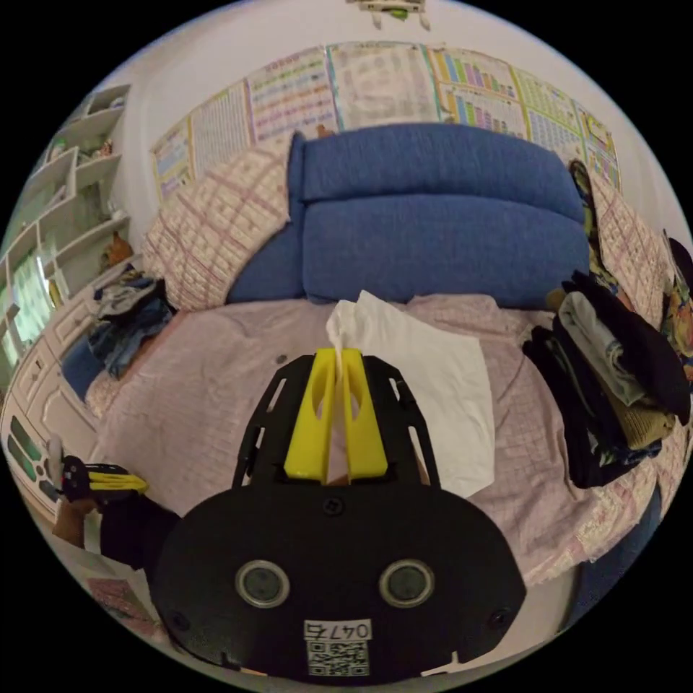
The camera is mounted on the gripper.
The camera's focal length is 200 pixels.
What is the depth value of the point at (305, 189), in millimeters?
about 655 mm
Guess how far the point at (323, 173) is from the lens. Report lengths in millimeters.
about 599 mm
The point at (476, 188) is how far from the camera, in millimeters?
about 505 mm
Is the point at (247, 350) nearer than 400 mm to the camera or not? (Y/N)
N
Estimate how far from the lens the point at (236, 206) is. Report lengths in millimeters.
about 657 mm
